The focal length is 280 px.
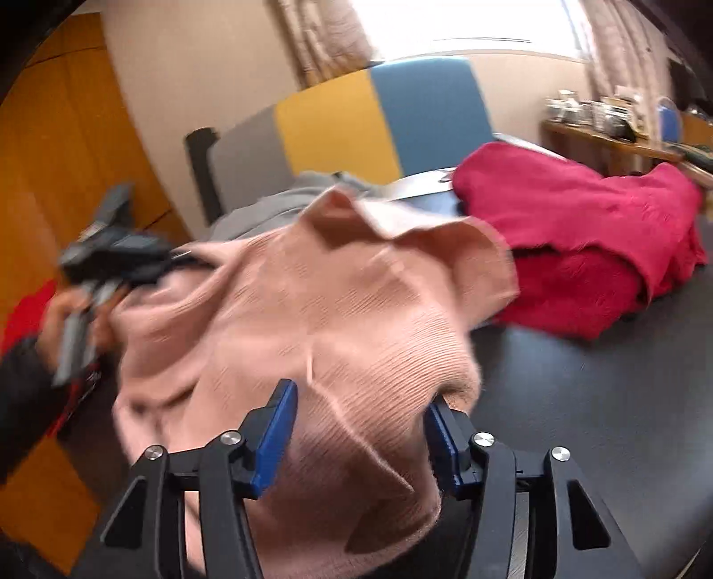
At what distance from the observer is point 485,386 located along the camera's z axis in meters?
0.160

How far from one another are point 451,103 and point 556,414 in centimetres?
107.1

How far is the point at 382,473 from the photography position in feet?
0.278

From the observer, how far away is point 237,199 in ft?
3.677

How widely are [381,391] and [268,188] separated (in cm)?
118.4

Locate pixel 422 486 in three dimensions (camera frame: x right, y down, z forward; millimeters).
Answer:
(26, 68, 90)

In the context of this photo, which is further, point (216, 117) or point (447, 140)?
point (216, 117)

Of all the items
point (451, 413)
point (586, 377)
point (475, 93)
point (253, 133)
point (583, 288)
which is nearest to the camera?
point (451, 413)

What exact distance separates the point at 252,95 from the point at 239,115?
12.3 cm

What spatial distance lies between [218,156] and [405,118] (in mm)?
867

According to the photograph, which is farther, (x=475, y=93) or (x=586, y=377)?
(x=475, y=93)

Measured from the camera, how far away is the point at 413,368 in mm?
92

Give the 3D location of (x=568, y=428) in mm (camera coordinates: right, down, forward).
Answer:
(124, 68, 116)

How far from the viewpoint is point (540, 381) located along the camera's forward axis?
5.75 inches

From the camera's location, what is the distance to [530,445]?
12.0 centimetres

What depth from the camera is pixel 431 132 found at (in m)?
0.825

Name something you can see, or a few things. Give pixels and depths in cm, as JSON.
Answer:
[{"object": "red garment", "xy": [579, 250], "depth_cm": 20.9}]

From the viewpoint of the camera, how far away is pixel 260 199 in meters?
0.932
